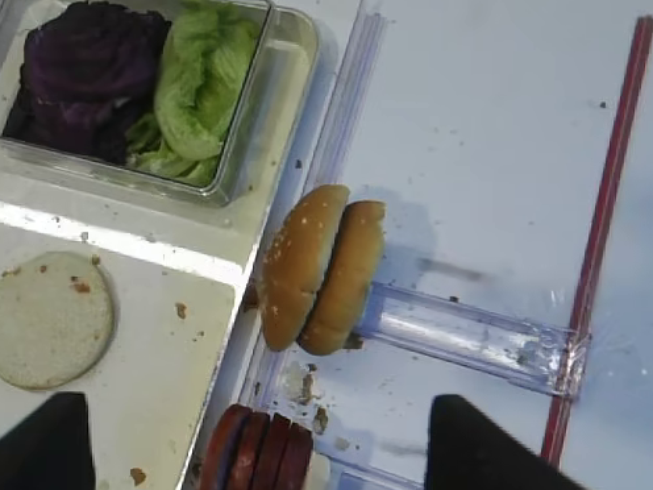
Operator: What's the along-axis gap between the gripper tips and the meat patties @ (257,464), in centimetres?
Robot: Depth-wise, along the approach, the meat patties @ (257,464) lies in front of the fingers by 17.3 centimetres.
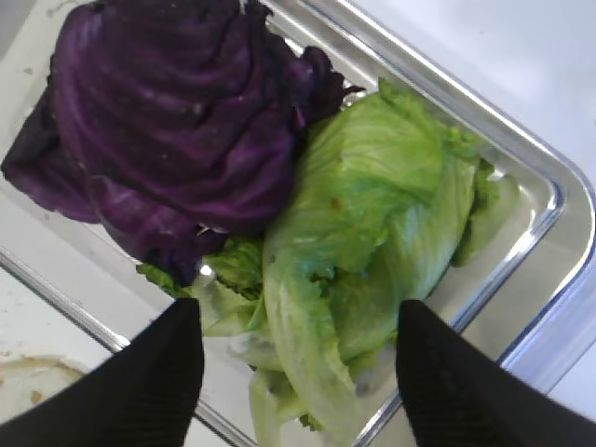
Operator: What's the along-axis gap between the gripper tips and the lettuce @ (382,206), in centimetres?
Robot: Depth-wise, along the approach, the lettuce @ (382,206) lies in front of the fingers by 4.1 centimetres.
